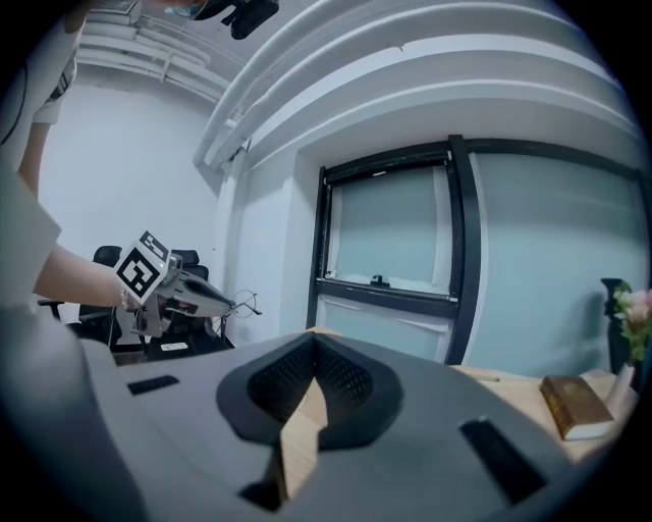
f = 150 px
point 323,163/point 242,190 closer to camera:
Point 323,163.
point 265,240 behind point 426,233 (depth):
11.1 in.
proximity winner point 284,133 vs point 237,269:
Point 284,133.
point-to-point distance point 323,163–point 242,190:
32.4 in.
